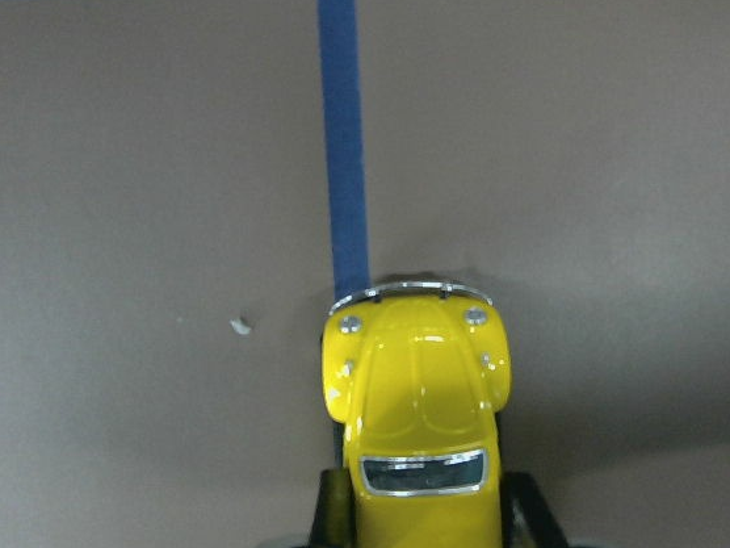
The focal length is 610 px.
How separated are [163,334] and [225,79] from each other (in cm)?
7.1

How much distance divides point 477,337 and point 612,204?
0.181 ft

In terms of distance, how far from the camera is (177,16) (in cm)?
16.2

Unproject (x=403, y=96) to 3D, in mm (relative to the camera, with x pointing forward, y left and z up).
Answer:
(163, -10, 47)

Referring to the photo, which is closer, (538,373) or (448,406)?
(448,406)

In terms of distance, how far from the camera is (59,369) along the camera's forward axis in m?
0.173

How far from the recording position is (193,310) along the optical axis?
170 mm

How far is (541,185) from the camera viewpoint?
0.544 feet

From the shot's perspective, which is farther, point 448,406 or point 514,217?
point 514,217

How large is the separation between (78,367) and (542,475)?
0.137 m

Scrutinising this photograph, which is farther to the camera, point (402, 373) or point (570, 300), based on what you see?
point (570, 300)

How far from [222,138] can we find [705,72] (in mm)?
131

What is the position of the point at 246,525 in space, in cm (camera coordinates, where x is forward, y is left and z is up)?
(17.7, 3.5, -7.4)

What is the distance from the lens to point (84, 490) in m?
0.177

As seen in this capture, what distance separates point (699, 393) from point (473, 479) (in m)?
0.080

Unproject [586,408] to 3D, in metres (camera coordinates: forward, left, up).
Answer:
(0.173, -0.064, -0.039)

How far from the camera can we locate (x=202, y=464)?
0.175m

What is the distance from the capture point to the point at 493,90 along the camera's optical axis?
163mm

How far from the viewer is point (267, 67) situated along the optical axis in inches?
6.42

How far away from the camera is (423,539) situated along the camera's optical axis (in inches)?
4.78

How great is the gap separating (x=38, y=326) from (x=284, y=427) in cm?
7.4
